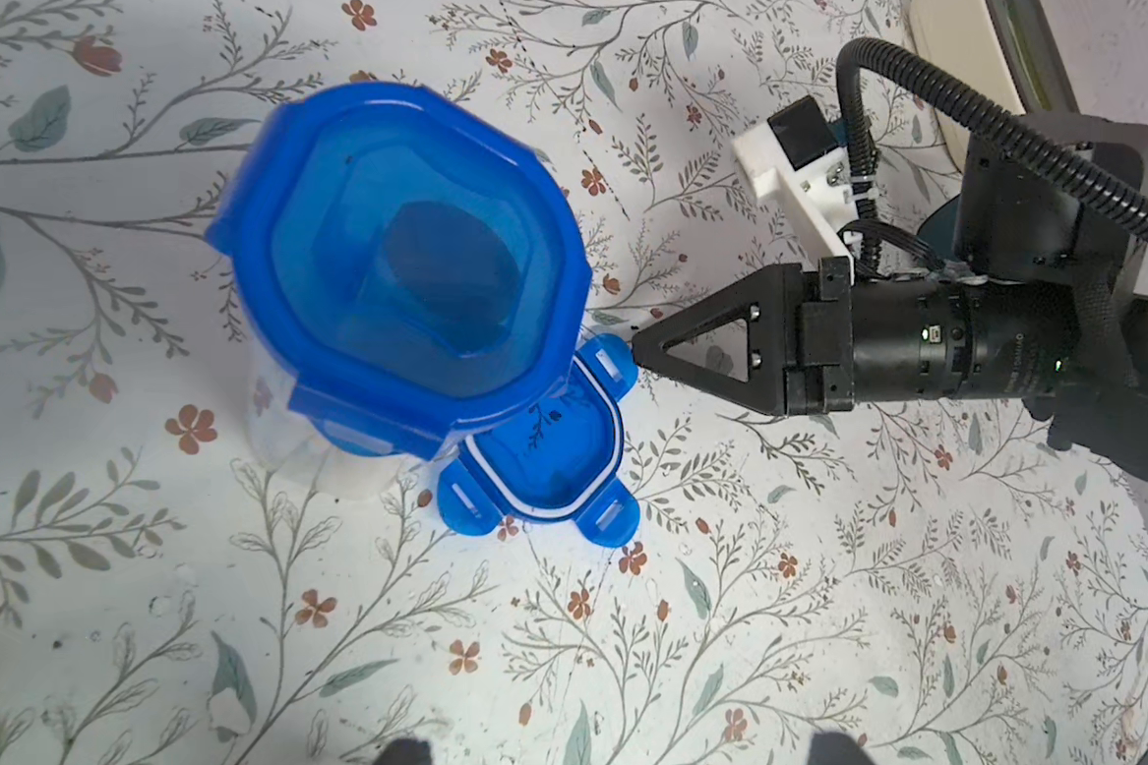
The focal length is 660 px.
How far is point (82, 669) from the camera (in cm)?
21.5
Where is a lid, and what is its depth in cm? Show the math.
Position in the image: (397, 230)
Edges: (325, 91), (486, 427)
Size in pixels = √((486 - 325)² + (427 - 91)²) = 373 px
Physical size ≈ 8.6 cm
Depth = focal length · physical size / size in pixels = 660 · 8.6 / 373 = 15.2 cm
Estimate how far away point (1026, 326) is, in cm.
29.0
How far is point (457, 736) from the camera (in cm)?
26.4
